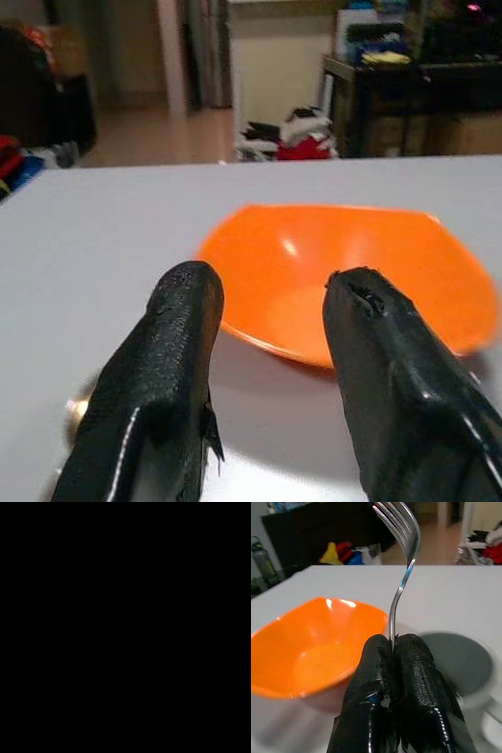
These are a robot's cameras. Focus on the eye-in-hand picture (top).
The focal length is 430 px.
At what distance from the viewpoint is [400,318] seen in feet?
0.24

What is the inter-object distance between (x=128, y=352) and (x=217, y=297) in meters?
0.03

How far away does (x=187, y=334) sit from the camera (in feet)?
0.22

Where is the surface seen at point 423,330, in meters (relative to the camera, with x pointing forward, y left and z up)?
(0.070, -0.028, -0.013)

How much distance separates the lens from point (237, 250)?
314 mm

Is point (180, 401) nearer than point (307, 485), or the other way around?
point (180, 401)

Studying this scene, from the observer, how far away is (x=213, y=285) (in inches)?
3.50

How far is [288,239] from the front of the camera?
0.35 meters

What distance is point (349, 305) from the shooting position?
0.274ft

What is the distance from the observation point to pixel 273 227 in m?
0.35

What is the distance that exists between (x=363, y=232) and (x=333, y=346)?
0.27 metres

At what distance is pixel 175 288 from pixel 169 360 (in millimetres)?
21

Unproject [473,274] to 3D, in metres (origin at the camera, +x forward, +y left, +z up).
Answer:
(0.276, -0.142, -0.015)

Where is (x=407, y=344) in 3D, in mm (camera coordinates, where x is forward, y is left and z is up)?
(66, -24, -14)

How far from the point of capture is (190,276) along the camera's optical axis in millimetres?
87

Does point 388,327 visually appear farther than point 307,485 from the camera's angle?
No

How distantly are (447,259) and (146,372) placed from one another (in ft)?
0.93

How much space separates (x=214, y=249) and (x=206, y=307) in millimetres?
218

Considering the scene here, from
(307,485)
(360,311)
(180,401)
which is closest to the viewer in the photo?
(180,401)

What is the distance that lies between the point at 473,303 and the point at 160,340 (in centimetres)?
23.9

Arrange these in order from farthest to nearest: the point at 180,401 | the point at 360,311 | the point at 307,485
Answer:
the point at 307,485 → the point at 360,311 → the point at 180,401

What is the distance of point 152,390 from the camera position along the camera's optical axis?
0.06 metres
